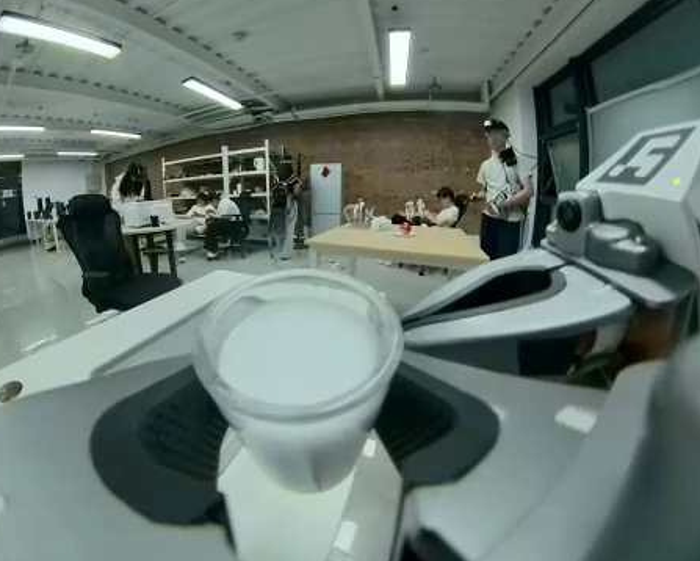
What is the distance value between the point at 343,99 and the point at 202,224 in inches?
128.24

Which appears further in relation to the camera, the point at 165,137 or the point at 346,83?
the point at 165,137

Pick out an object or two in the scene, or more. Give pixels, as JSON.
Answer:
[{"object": "cup", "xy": [295, 372]}]

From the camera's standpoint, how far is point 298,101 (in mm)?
3425

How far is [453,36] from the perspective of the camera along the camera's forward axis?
1.680 m

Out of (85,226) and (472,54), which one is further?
(472,54)

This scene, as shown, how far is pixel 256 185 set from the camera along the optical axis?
3881 millimetres

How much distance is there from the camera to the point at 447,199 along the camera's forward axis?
2715mm

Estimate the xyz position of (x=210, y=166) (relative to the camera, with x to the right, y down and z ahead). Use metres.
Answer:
(-2.789, -2.265, 3.867)

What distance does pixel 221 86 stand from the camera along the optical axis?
2.424 meters

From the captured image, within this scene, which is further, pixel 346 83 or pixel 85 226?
pixel 346 83

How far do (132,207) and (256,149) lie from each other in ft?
7.816

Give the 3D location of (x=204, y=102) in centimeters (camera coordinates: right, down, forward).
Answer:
(-251.2, -313.8, 293.1)

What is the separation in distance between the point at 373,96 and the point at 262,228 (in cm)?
310.9

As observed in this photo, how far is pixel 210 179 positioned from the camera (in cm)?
394.9

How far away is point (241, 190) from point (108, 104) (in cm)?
294.6

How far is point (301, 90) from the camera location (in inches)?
117.07

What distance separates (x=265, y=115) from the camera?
3.265m
